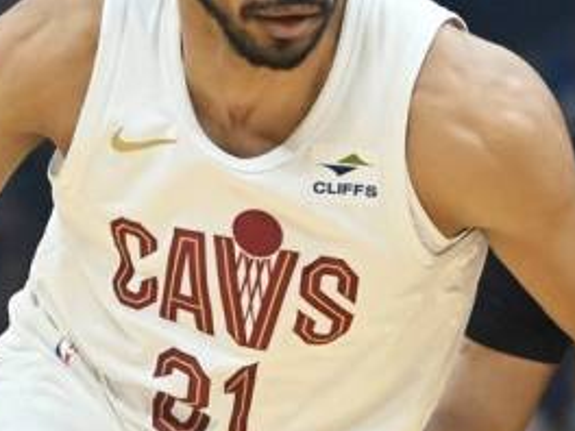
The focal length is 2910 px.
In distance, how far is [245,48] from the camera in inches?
188

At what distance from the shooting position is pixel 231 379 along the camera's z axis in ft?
16.1

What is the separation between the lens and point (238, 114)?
193 inches

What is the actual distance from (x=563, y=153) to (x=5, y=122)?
3.10 feet

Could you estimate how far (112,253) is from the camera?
4.94 m

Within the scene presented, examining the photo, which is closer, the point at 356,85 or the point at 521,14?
the point at 356,85

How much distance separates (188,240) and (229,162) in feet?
0.49

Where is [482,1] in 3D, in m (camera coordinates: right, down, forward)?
(1.13, -1.25, 16.91)

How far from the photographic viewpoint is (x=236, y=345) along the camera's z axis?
16.0ft

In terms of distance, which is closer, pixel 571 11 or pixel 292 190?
pixel 292 190

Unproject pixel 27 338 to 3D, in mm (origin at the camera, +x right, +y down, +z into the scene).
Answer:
(-449, 213, 5061)

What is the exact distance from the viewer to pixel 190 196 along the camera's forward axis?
191 inches

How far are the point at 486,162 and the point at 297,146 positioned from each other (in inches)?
12.9

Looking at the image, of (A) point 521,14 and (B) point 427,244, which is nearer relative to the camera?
(B) point 427,244

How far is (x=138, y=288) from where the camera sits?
4.91 metres

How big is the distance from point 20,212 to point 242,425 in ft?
37.9

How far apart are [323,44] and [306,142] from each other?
6.5 inches

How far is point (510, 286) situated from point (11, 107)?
0.98m

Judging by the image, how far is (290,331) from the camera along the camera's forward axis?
4.87 metres

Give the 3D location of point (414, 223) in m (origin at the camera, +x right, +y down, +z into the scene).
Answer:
(0.21, 0.01, 4.84)

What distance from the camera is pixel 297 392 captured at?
16.2ft
